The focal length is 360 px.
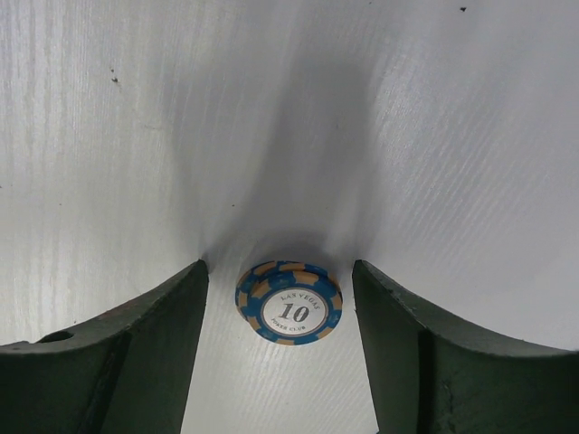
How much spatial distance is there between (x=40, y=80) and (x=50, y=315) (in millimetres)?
105

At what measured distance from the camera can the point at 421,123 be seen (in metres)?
0.122

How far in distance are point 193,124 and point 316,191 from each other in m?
0.050

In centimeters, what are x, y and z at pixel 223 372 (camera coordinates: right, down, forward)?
(-3.5, 8.0, 18.4)

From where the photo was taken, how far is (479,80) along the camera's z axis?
0.115 m

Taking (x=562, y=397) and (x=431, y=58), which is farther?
(x=431, y=58)

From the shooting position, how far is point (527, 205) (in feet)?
0.459

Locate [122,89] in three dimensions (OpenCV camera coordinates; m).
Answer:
(-0.054, -0.042, 0.113)

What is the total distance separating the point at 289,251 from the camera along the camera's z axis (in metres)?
0.147

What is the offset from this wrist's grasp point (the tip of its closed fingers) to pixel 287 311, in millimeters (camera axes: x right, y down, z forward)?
(3, 19, 3)

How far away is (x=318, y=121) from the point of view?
121 mm

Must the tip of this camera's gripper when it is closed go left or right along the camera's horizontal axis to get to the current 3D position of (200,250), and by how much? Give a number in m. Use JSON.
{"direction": "left", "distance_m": 0.033}

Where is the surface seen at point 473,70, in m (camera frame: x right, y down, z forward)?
(0.060, -0.049, 0.114)

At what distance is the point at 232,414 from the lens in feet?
0.667

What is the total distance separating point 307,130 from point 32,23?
0.289 ft

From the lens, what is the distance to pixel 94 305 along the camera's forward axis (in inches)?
6.23

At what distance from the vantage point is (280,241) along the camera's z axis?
14.4 cm

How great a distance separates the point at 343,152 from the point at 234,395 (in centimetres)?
14.7

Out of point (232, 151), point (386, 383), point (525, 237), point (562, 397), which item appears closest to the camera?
point (562, 397)

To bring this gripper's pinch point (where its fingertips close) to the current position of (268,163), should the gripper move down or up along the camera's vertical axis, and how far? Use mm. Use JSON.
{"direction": "up", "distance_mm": 41}

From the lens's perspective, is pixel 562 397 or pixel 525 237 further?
pixel 525 237

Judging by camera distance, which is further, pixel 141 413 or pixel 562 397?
pixel 141 413

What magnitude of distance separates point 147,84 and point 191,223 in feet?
0.172

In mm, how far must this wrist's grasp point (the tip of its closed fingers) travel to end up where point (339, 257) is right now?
25

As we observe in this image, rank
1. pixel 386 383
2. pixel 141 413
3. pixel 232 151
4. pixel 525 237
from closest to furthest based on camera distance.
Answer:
1. pixel 141 413
2. pixel 386 383
3. pixel 232 151
4. pixel 525 237

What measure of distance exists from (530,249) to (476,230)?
0.094 ft

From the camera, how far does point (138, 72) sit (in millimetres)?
111
